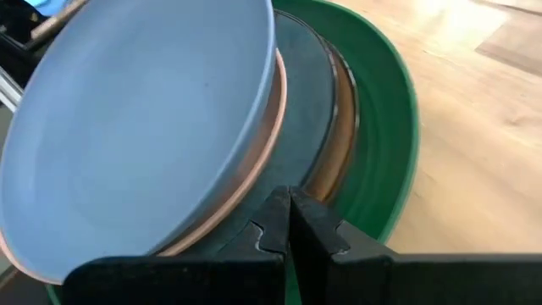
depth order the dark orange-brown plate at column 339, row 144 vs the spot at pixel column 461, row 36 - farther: spot at pixel column 461, row 36
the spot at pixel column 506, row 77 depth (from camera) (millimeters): 163
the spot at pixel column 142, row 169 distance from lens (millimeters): 159
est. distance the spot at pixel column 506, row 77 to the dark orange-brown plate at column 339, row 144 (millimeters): 113
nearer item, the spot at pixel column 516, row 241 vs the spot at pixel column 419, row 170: spot at pixel column 516, row 241
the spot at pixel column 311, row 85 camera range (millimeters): 160
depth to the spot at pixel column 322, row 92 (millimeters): 154
